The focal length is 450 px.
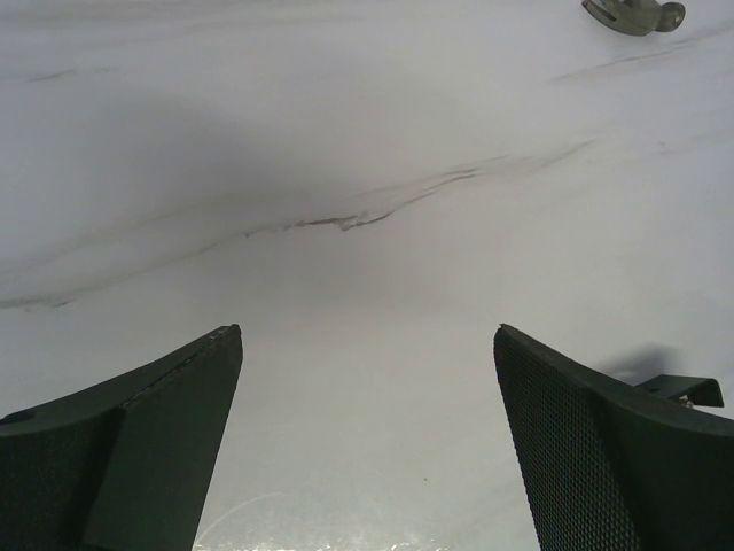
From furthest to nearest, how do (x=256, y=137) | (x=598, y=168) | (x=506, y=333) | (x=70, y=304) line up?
(x=598, y=168) → (x=256, y=137) → (x=70, y=304) → (x=506, y=333)

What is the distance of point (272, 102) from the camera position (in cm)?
22.9

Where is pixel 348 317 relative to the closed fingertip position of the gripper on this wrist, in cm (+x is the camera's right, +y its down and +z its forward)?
(-0.4, 0.3, 8.1)

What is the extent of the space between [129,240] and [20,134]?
0.062 meters

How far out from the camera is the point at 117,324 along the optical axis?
0.195 m

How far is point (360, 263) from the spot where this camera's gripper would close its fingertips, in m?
0.091

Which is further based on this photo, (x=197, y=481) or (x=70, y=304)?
(x=70, y=304)

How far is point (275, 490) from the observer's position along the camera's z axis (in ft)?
0.687

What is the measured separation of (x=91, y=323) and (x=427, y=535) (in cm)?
19.4

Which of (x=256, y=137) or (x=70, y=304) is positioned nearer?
(x=70, y=304)

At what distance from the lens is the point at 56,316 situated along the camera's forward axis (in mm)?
187

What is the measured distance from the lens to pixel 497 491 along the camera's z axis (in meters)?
0.250

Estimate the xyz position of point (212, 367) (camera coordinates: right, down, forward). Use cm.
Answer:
(-4.4, 2.6, 12.7)

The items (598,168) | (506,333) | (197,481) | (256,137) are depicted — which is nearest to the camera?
(197,481)

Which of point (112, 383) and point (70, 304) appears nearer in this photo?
point (112, 383)

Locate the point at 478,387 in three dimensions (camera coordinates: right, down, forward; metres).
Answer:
(0.063, 0.062, 0.253)

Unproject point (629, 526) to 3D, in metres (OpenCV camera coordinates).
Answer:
(0.042, 0.039, 0.070)

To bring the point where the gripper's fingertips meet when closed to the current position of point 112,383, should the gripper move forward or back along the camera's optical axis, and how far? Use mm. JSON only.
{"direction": "back", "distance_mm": 54}

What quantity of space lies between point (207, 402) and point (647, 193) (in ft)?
1.078

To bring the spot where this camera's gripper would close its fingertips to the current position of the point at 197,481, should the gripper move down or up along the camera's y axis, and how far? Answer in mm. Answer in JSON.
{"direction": "down", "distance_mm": 36}

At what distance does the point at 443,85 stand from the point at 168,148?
160mm

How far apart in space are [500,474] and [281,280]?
164 mm

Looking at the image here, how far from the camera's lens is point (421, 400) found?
24.0 centimetres

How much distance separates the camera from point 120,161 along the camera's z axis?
202 millimetres

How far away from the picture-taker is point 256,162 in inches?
8.78

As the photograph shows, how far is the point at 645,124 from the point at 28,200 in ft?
1.258

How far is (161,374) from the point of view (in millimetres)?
101
